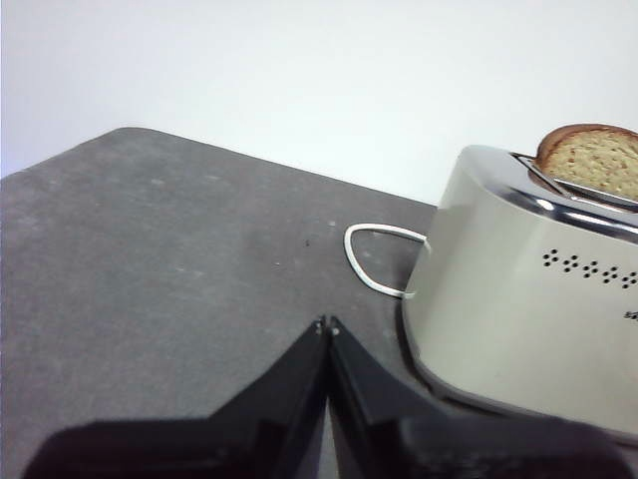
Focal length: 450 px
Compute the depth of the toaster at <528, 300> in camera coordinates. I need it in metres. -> 0.307 metres
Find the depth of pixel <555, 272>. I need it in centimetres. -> 29.6 centimetres
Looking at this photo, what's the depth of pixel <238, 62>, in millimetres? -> 727 millimetres
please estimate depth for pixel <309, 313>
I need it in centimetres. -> 42.2 centimetres
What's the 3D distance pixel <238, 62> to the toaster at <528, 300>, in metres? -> 0.600 metres
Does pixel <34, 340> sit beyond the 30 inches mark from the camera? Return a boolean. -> false
